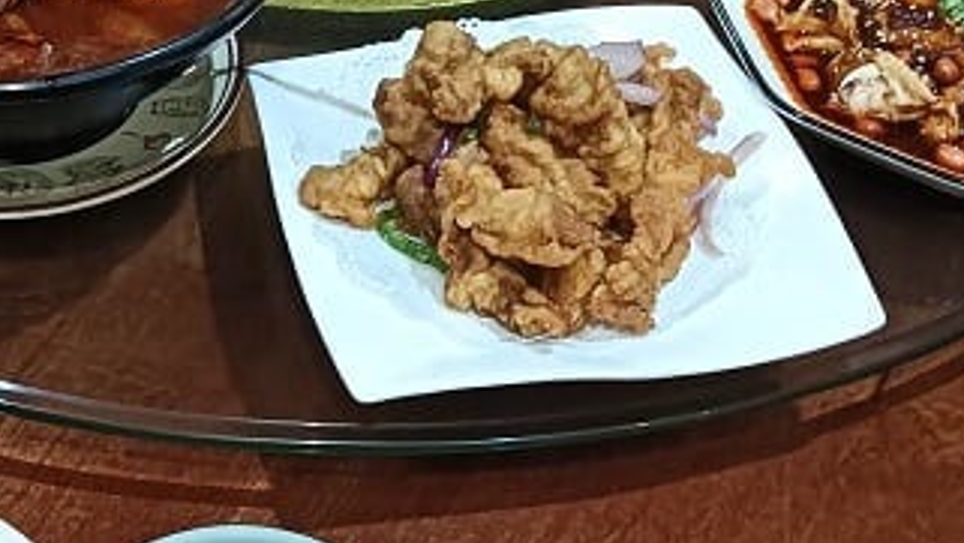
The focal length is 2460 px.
Can you tell how far the white dinner plate near <701, 310> is from the camera?
[1] 80.0 cm
[2] 114.6 cm
[3] 164.3 cm
[4] 235.6 cm
Answer: 1
